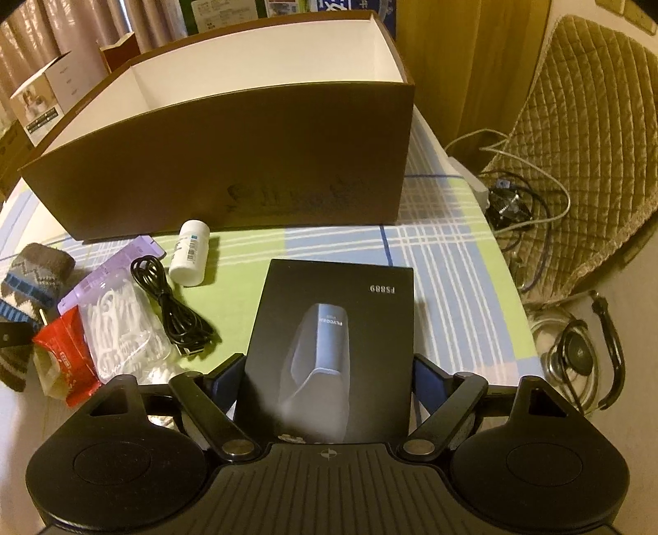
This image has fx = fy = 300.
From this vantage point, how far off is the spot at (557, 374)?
28.6 cm

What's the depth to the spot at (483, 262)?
21.0 cm

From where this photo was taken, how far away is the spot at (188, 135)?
15.9 cm

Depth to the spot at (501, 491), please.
3.9 cm

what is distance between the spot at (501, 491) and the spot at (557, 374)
35.7 cm

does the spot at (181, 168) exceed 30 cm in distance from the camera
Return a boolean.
false

